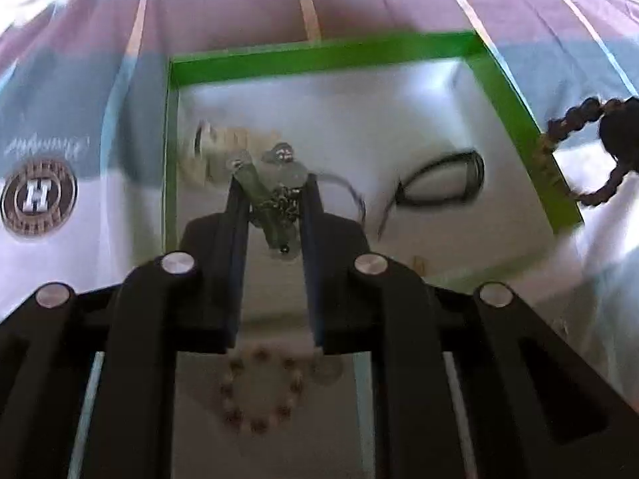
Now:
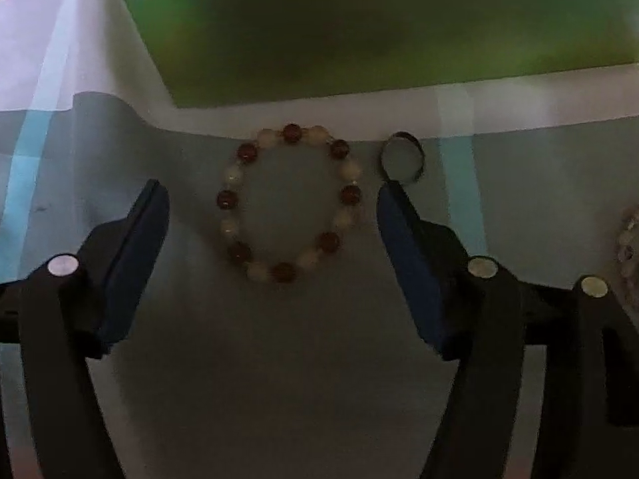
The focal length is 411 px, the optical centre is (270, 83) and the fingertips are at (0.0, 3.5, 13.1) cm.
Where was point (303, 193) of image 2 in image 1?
[269, 385]
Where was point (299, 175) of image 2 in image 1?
[267, 376]
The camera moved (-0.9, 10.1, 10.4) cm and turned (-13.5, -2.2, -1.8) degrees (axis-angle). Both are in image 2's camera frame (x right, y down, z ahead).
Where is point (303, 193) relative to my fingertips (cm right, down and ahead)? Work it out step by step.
Same point in image 1: (269, 385)
Lens distortion: too large to triangulate
Depth ≈ 14.8 cm
Right of the camera = (x - centre x) * depth / focal length = (303 - 270) * 14.8 / 411 = 1.2 cm
Down from the camera = (y - centre y) * depth / focal length = (193 - 83) * 14.8 / 411 = 4.0 cm
Offset = (right, down, depth) - fingertips = (1.2, 4.0, 14.8) - (0.0, 3.5, 13.1) = (1.2, 0.5, 1.7) cm
Between the fingers? no
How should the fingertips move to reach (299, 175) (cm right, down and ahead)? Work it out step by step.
Same point in image 1: (267, 376)
Lens distortion: too large to triangulate
Depth ≈ 15.2 cm
Right of the camera = (x - centre x) * depth / focal length = (299 - 270) * 15.2 / 411 = 1.1 cm
Down from the camera = (y - centre y) * depth / focal length = (175 - 83) * 15.2 / 411 = 3.4 cm
Offset = (right, down, depth) - fingertips = (1.1, 3.4, 15.2) - (0.0, 3.5, 13.1) = (1.1, -0.1, 2.1) cm
Between the fingers? no
